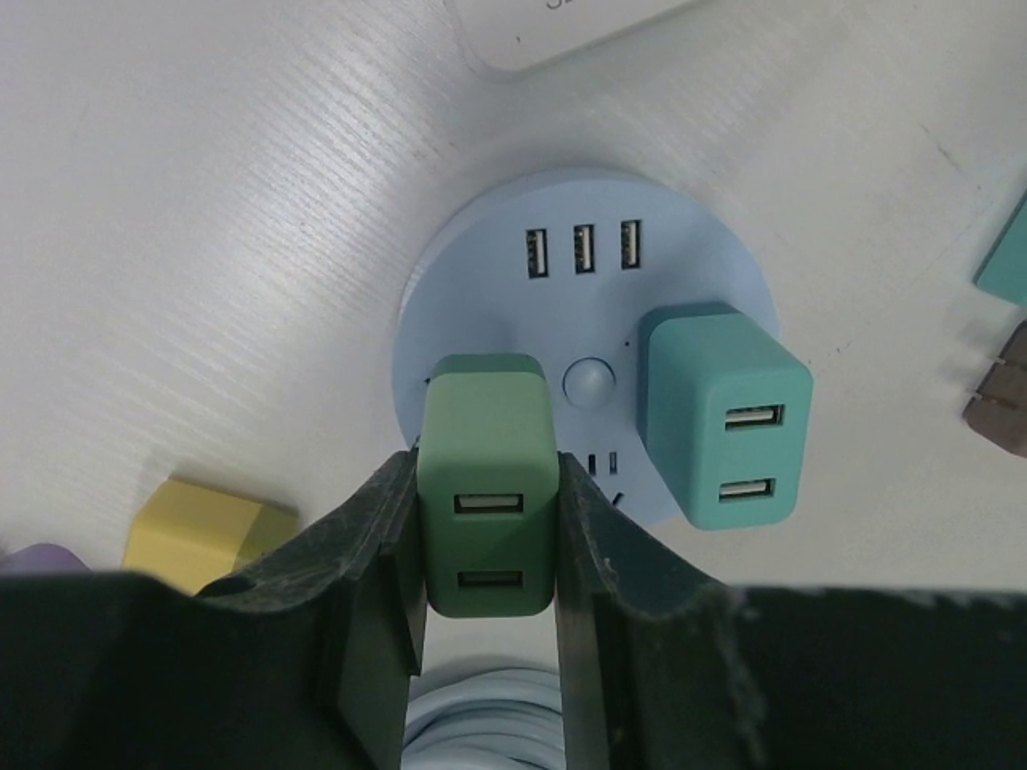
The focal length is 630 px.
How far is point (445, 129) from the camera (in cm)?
16.8
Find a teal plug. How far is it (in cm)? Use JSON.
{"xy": [726, 397], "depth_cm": 12.5}
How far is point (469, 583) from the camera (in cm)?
12.1
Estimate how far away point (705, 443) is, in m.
0.130
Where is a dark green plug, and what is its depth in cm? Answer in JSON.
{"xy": [487, 456], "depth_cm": 11.0}
